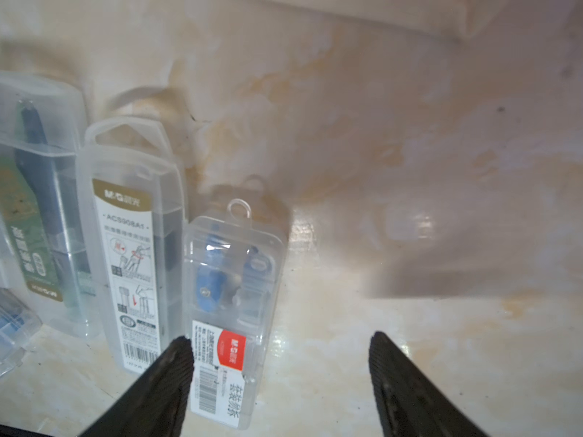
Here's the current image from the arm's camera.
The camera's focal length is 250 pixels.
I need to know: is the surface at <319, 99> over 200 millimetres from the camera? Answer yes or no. No.
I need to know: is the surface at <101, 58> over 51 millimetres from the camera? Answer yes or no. Yes.
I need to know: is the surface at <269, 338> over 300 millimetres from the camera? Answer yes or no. No.
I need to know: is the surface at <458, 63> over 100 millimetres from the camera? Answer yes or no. No.
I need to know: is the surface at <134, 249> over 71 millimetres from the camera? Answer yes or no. Yes.
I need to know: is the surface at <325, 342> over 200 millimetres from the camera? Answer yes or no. No.
